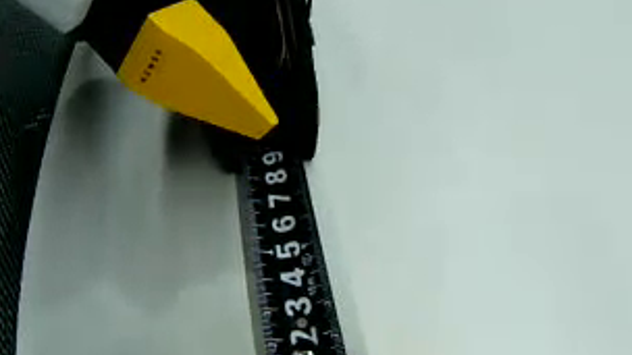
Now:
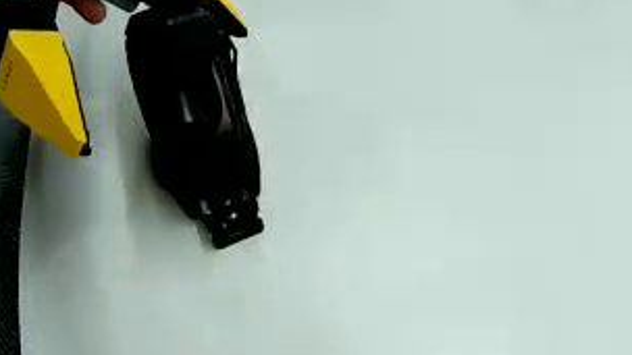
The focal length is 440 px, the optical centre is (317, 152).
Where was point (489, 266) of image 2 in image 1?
[560, 296]
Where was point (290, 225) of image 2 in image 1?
[338, 191]
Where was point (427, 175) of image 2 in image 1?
[513, 165]
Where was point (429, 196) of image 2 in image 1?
[511, 192]
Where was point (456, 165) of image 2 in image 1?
[549, 159]
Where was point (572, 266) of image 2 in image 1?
out of view
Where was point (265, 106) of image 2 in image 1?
[339, 46]
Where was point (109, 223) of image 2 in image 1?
[139, 159]
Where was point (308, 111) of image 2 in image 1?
[389, 59]
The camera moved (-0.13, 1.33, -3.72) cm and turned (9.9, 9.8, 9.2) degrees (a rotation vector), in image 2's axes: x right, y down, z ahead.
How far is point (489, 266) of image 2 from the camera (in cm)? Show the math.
Same point in image 1: (560, 296)
Lens distortion: too large to triangulate
Depth by eye ≈ 17.6 cm
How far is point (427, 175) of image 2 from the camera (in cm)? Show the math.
Same point in image 1: (513, 165)
Lens distortion: too large to triangulate
Depth by eye ≈ 21.6 cm
